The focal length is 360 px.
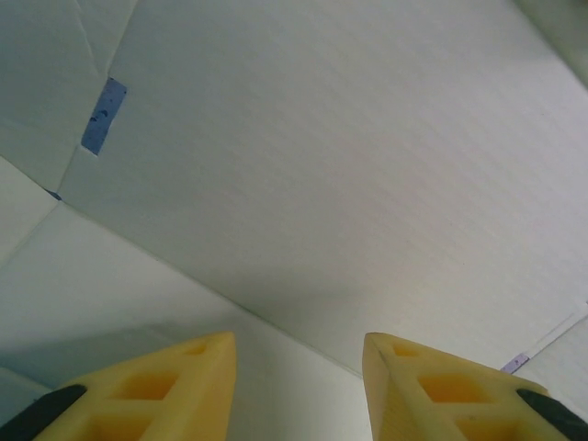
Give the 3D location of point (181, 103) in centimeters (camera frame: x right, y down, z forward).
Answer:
(-2.7, -2.8, 8.6)

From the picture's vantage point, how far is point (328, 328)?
11.1 cm

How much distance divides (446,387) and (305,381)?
0.051 meters

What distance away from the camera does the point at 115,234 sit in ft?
0.328

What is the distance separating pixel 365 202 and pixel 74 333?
0.080 m

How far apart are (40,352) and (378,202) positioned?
9.0cm

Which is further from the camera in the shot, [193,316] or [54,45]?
[193,316]

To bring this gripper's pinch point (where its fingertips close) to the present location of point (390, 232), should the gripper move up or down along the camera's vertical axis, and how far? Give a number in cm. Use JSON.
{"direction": "up", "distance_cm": 3.1}

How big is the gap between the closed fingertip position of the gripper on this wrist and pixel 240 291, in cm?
2.5

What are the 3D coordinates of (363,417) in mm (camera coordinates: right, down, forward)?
(23, 64, 115)

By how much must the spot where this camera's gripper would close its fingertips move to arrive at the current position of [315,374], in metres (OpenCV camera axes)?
(0.006, 0.015, 0.020)

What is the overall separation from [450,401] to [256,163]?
68 mm

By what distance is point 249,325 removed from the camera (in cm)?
10.9

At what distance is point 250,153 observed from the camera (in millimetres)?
91

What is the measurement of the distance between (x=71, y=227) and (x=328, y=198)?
7.0 cm

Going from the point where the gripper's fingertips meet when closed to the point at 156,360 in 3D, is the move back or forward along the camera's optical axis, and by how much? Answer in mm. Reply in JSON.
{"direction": "back", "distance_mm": 20}

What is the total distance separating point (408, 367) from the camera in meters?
0.070

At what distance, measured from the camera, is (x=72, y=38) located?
81 millimetres

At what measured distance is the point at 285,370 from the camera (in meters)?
0.108

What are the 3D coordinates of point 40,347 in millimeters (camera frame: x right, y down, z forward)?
(-60, 30, 84)

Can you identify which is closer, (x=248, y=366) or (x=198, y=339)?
(x=198, y=339)

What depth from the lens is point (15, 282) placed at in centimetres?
8.6

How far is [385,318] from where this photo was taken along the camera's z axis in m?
0.110

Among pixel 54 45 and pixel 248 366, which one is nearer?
pixel 54 45

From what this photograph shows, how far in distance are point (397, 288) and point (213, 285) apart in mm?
54
